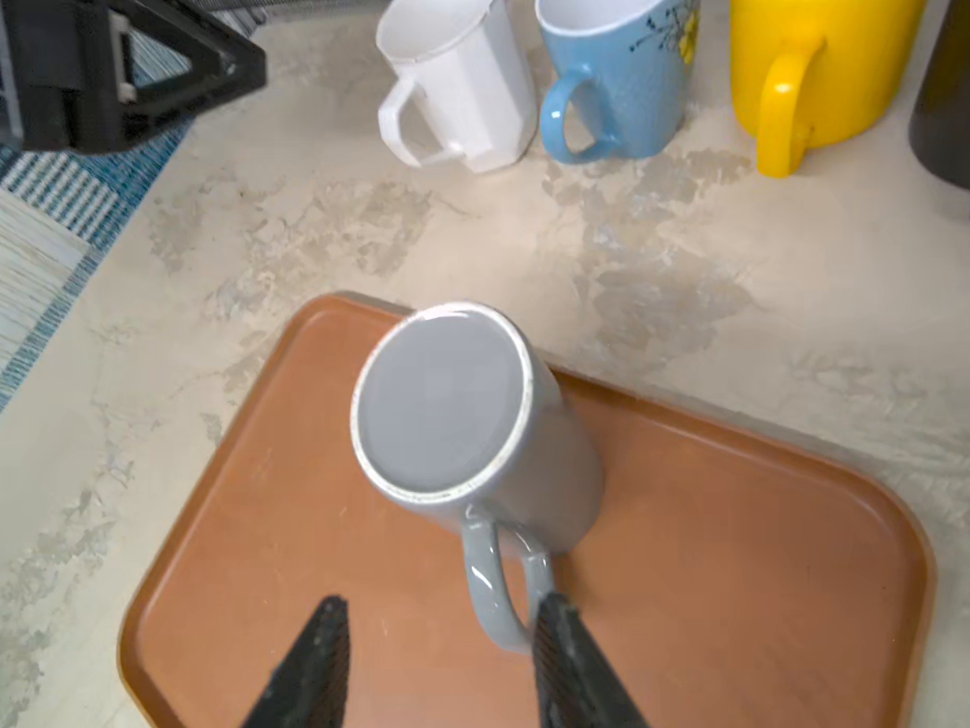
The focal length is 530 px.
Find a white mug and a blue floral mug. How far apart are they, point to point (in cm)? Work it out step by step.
White mug: pixel (453, 53), depth ≈ 30.6 cm
Blue floral mug: pixel (632, 102), depth ≈ 30.0 cm
Offset in the image plane ≈ 10.5 cm
Depth offset = 30.6 − 30.0 = 0.6 cm
Total distance = √(offset in the image plane² + depth offset²) = √(10.5² + 0.6²) = 10.5 cm
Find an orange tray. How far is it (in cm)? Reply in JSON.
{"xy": [747, 576], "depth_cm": 22.7}
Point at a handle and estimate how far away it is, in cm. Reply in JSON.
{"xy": [778, 132], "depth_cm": 24.4}
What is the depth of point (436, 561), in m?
0.289
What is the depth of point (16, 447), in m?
0.528
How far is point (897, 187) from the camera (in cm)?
27.1
